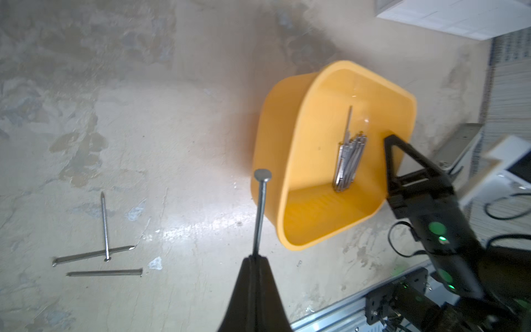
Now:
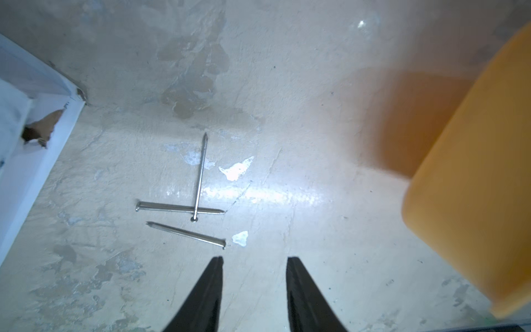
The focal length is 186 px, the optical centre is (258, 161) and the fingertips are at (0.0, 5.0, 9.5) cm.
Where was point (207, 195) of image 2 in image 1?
[116, 237]
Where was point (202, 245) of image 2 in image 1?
[123, 279]
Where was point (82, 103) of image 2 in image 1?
out of view
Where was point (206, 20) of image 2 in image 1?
[82, 120]
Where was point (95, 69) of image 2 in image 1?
out of view
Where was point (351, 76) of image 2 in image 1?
[203, 128]
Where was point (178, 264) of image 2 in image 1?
[104, 302]
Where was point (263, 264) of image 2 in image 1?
[183, 279]
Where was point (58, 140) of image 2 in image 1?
out of view
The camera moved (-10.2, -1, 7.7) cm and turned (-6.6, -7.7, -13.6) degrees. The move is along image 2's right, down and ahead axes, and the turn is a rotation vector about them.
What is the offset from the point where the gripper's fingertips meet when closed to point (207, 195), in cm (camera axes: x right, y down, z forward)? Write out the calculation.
Same point in image 1: (116, 237)
Lens distortion: small
Without the rotation = (116, 237) rotated by (6.6, 7.7, 13.6) degrees = (146, 180)
Disparity in x = 146 - 207 = -61 px
Pixels from centre = 146 - 258 = -112 px
Depth = (focal length * move right - pixels from centre * move ahead) / disparity = (186 * (-10.2) - (-112) * 7.7) / (-61) = (-1897.2 - (-862.4)) / (-61) = -1034.8 / (-61) = 17.0 cm
Right of the camera ≈ -4.6 cm
Down from the camera ≈ 2.9 cm
Offset = (right, down, depth) - fingertips = (-4.6, 2.9, 17.0) - (0.0, 5.0, 9.5) = (-4.6, -2.1, 7.5) cm
Between the fingers? no
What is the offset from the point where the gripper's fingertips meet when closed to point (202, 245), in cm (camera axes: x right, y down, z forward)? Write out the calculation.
Same point in image 1: (123, 279)
Lens distortion: small
Without the rotation = (123, 279) rotated by (6.6, 7.7, 13.6) degrees = (146, 216)
Disparity in x = 146 - 202 = -56 px
Pixels from centre = 146 - 258 = -112 px
Depth = (focal length * move right - pixels from centre * move ahead) / disparity = (186 * (-10.2) - (-112) * 7.7) / (-56) = (-1897.2 - (-862.4)) / (-56) = -1034.8 / (-56) = 18.5 cm
Right of the camera ≈ -5.6 cm
Down from the camera ≈ 7.9 cm
Offset = (right, down, depth) - fingertips = (-5.6, 7.9, 18.5) - (0.0, 5.0, 9.5) = (-5.6, 2.9, 9.0) cm
Between the fingers? no
